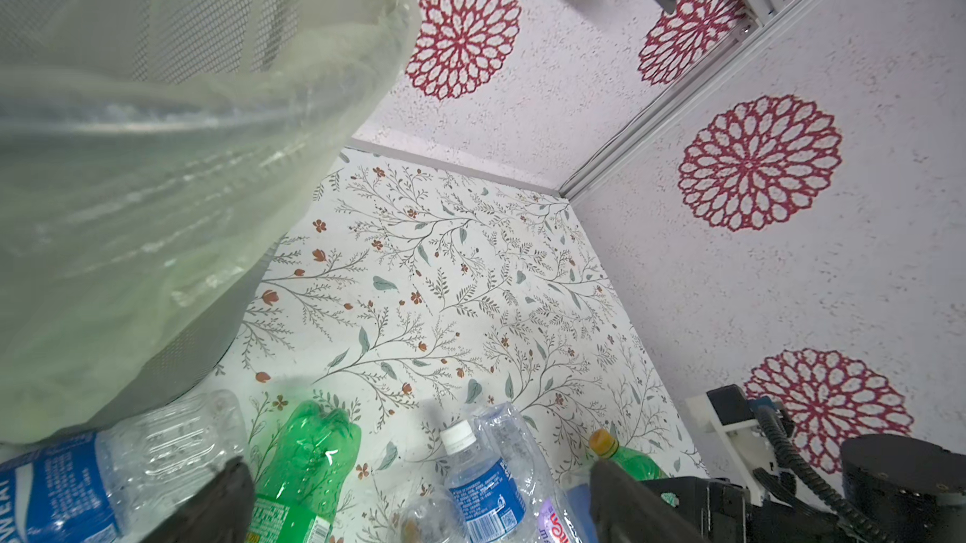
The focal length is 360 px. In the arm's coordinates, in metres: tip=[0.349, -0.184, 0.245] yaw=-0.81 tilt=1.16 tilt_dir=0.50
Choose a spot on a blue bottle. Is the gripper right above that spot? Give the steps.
Blue bottle: at (57, 502)
Spot straight below the gripper: (286, 520)
Gap right in the image ≈ -0.114 m
Gap up in the image ≈ 0.004 m
Image right, in the arm's axes = (cos(yaw), sin(yaw)) = (cos(-0.81), sin(-0.81)) = (0.689, -0.724)
Image up, in the arm's axes = (-sin(yaw), cos(yaw)) = (0.724, 0.689)
Move = gap right × image right + gap up × image up = -0.114 × (0.689, -0.724) + 0.004 × (0.724, 0.689) = (-0.076, 0.085) m
Goal = tip + move = (0.349, -0.184) + (-0.076, 0.085) = (0.273, -0.099) m
Length of the move = √((-0.076)² + 0.085²) = 0.114 m
Lined up (within 0.02 m)? 0.114 ≥ 0.02, so no
